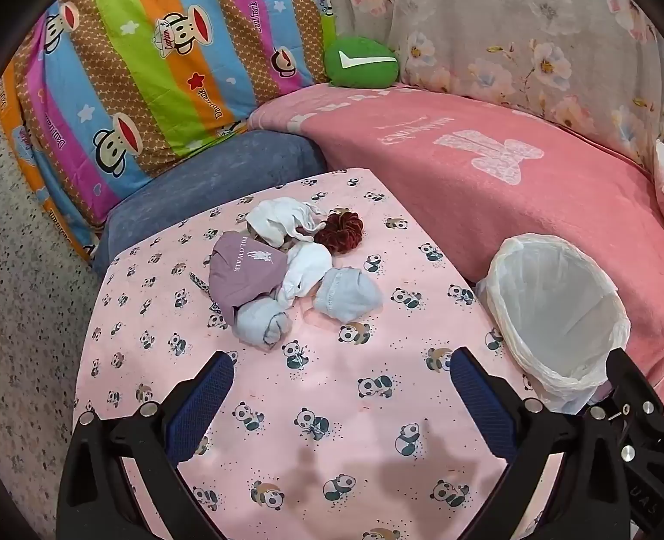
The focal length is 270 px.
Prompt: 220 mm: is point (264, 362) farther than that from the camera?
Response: Yes

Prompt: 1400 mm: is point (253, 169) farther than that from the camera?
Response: No

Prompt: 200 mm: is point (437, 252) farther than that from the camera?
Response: Yes

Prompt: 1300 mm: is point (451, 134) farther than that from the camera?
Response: No

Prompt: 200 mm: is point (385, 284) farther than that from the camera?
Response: Yes

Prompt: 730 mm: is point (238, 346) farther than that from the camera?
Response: No

